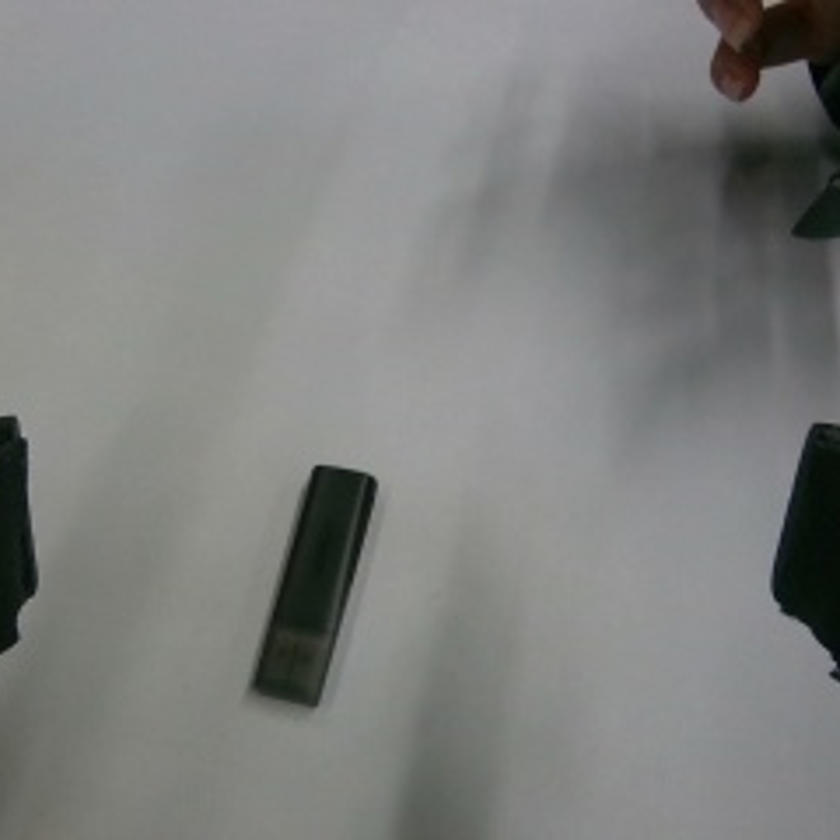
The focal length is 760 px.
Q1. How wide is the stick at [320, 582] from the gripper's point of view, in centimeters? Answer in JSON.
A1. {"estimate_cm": 1.7}

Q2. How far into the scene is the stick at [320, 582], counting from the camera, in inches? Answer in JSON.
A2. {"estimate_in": 7.4}

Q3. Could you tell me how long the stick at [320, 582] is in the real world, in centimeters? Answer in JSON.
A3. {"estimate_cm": 5.9}

